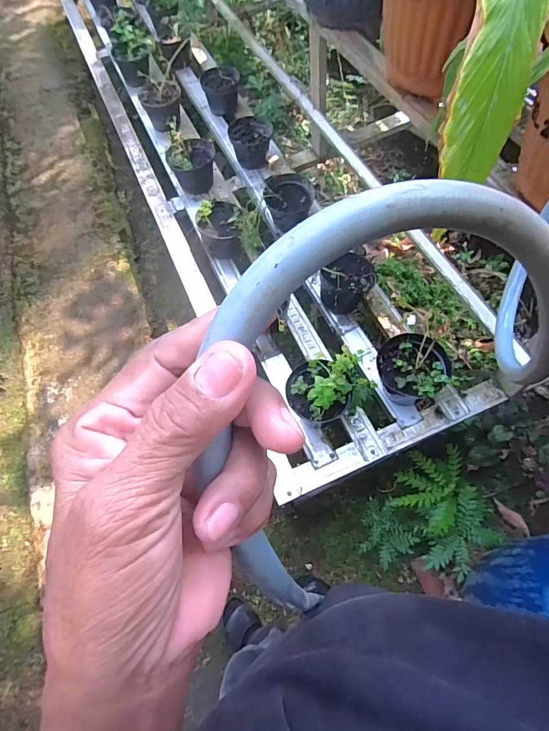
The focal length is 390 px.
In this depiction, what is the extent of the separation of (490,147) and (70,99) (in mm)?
2463

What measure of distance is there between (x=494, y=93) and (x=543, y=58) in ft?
0.368

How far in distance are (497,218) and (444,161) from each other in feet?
1.567

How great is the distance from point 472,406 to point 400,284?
0.709 metres

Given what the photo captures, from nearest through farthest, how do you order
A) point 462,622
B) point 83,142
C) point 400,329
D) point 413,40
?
1. point 462,622
2. point 413,40
3. point 400,329
4. point 83,142

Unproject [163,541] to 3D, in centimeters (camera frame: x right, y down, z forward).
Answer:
(-3.3, 5.3, 11.9)

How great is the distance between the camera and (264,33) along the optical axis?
2.039 m

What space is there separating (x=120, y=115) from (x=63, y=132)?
1.977ft

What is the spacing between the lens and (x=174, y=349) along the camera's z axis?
0.474 ft

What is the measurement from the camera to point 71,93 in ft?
7.178

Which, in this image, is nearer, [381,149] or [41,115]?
[381,149]

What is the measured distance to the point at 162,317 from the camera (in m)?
1.683

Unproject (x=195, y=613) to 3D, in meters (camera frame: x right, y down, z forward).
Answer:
(-0.028, 0.086, 0.136)

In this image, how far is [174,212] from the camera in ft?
4.797

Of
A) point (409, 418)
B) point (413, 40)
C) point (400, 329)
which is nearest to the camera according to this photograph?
point (413, 40)

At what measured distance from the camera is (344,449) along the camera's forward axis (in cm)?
105.7

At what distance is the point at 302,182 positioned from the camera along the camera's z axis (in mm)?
1341

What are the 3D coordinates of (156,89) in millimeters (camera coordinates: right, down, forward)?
(-464, -1084, 1551)

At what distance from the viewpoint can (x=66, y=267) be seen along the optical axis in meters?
1.739

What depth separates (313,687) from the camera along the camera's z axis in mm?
231

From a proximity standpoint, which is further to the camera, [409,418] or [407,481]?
[407,481]

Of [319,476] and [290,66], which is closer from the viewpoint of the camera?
[319,476]

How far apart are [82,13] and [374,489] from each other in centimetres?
274.1
